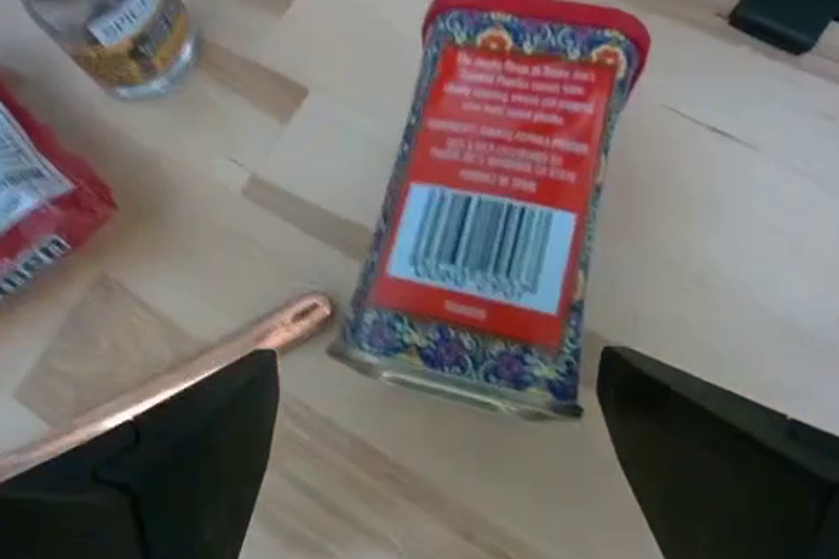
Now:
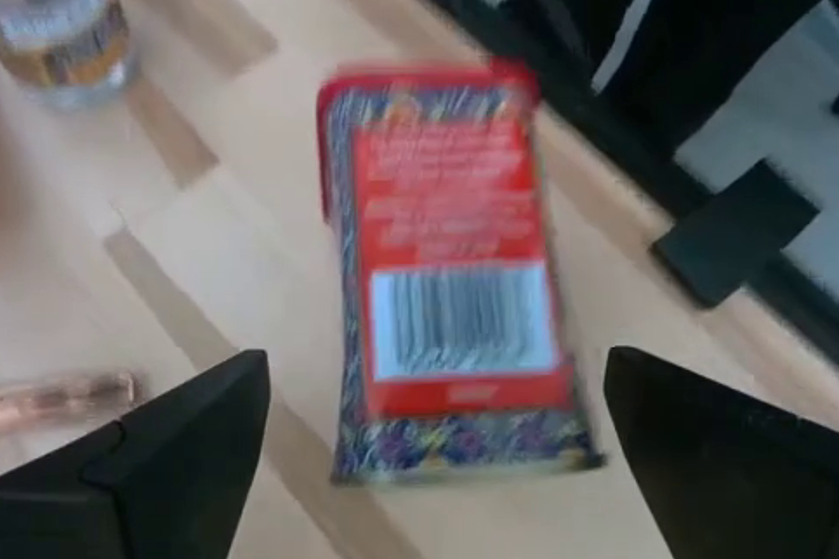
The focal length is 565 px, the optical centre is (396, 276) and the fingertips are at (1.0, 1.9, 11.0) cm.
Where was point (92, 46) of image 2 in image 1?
[164, 25]
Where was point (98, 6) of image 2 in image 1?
out of view
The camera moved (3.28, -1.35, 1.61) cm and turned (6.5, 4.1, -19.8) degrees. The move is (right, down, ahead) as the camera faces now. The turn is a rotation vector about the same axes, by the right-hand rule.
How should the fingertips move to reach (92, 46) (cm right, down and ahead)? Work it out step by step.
Same point in image 1: (164, 25)
Lens distortion: small
Without the rotation = (164, 25) rotated by (-6.5, -4.1, 19.8) degrees = (216, 24)
Disparity in x = 216 - 92 = 124 px
Pixels from centre = 216 - 396 = -180 px
Depth = (focal length × move right - pixels from centre × move ahead) / disparity = (565 × 3.28 - (-180) × 1.61) / 124 = (1853.2 - (-289.8)) / 124 = 2143 / 124 = 17.3 cm
Right of the camera = (x - centre x) × depth / focal length = (92 - 396) × 17.3 / 565 = -9.3 cm
Down from the camera = (y - centre y) × depth / focal length = (46 - 276) × 17.3 / 565 = -7.0 cm
From the fingertips = (right, down, depth) - fingertips = (-9.3, -7.0, 17.3) - (1.0, 1.9, 11.0) = (-10.3, -8.9, 6.3) cm
Would closing now pinch that exact spot? no
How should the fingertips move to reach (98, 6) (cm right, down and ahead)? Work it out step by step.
Same point in image 1: out of view, so can't triangulate
Depth ≈ 16.5 cm
Right of the camera ≈ -8.8 cm
Down from the camera ≈ -8.0 cm
From the fingertips = (right, down, depth) - fingertips = (-8.8, -8.0, 16.5) - (1.0, 1.9, 11.0) = (-9.8, -9.9, 5.5) cm
Would closing now pinch that exact spot? no
